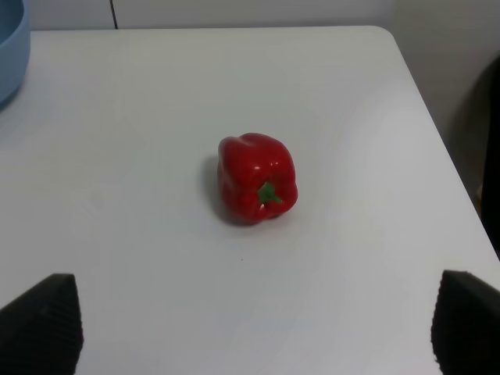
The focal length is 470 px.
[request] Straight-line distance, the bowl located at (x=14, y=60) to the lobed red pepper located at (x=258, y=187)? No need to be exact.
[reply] Around 28 cm.
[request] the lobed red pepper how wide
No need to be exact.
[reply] Around 7 cm.
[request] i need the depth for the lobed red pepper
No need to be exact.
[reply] Around 42 cm.
